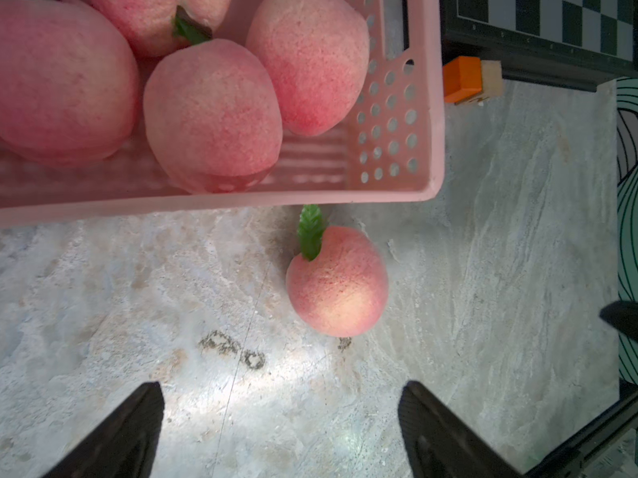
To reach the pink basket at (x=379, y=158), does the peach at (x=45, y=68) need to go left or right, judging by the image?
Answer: Right.
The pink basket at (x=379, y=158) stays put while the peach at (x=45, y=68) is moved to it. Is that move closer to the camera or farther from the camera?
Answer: Farther.
